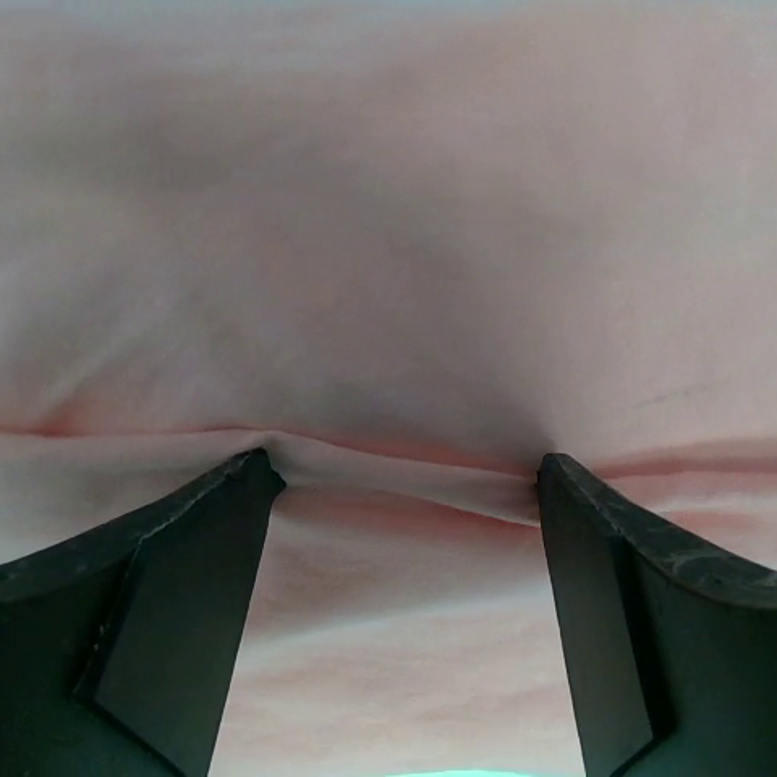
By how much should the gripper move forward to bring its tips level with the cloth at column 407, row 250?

23 millimetres

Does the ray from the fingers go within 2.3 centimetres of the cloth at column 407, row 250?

no

